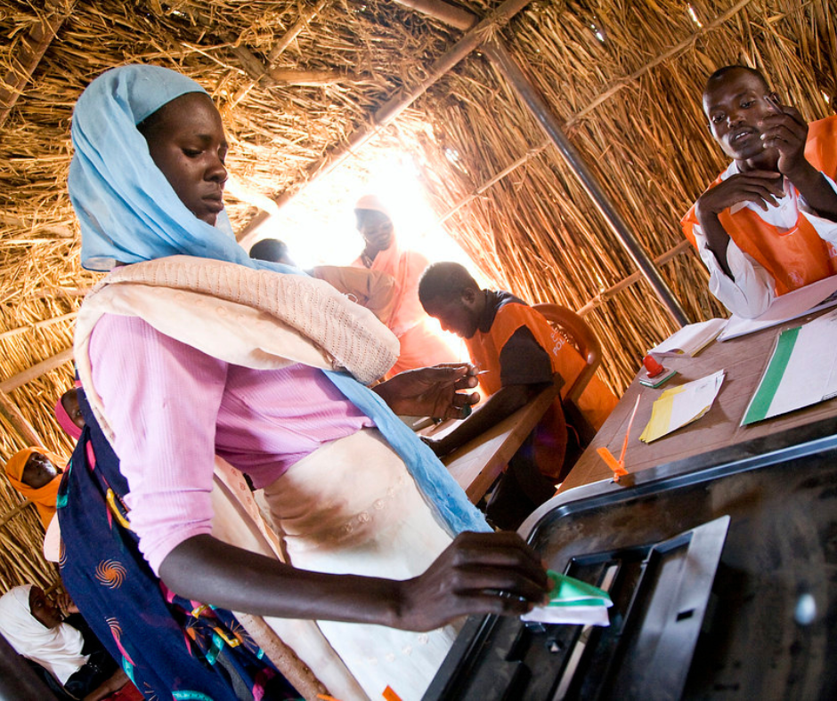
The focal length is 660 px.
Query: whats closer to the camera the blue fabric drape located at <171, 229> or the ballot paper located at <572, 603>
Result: Should be the ballot paper.
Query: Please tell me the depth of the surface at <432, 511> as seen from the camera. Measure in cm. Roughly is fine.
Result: The camera is 88 cm from the surface at <432, 511>.
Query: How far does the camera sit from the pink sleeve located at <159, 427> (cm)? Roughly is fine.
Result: Somewhere near 68 cm.
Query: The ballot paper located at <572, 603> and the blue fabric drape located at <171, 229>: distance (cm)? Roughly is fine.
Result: Around 62 cm.
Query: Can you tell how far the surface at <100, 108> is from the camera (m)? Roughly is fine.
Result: Looks like 0.80 m.
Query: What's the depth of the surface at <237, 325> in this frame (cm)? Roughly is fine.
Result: Its depth is about 75 cm.
